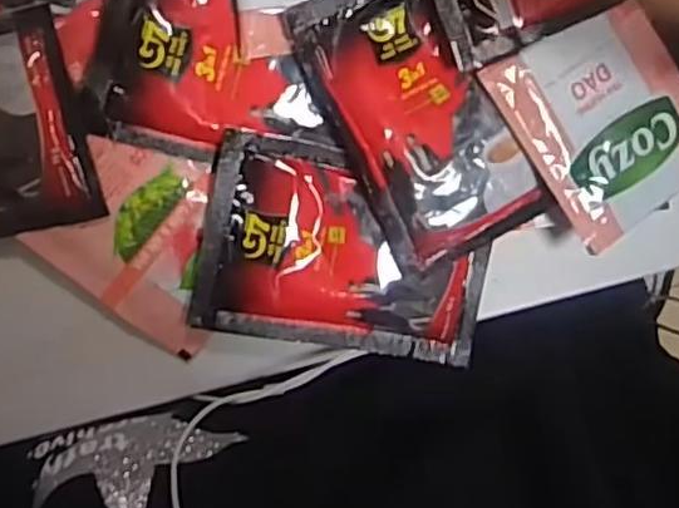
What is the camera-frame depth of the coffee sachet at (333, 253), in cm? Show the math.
Opposite edges: (202, 225), (486, 272)
Real size parallel to the image plane ≈ 10.0 cm
Size in the image = sqrt((486 - 202)^2 + (272 - 225)^2) = 288 px
Focal length ≈ 750 px
Depth = focal length * real size / size in the image = 750 * 10.0 / 288 = 26.0 cm
